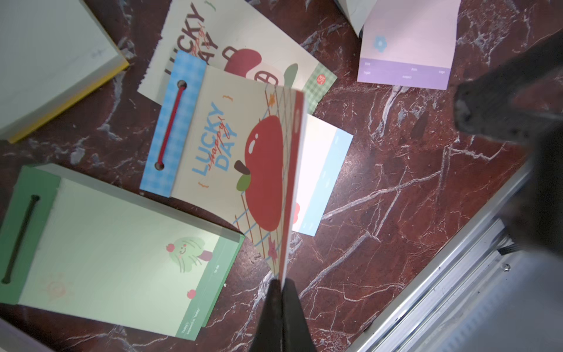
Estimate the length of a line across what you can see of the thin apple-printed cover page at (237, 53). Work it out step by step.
Real span ≈ 12.1 cm
Edge pixels: (155, 49), (315, 58)
Span in the image = √((315 − 155)² + (58 − 49)²) = 160 px
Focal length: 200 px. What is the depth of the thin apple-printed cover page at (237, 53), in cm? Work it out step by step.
Depth = focal length × real span ÷ span in the image = 200 × 12.1 ÷ 160 = 15.1 cm
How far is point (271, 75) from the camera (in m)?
0.159
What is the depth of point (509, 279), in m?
0.260
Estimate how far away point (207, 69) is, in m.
0.134
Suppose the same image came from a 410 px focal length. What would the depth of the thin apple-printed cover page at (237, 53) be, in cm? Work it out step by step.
Depth = focal length × real span ÷ span in the image = 410 × 12.1 ÷ 160 = 31.0 cm
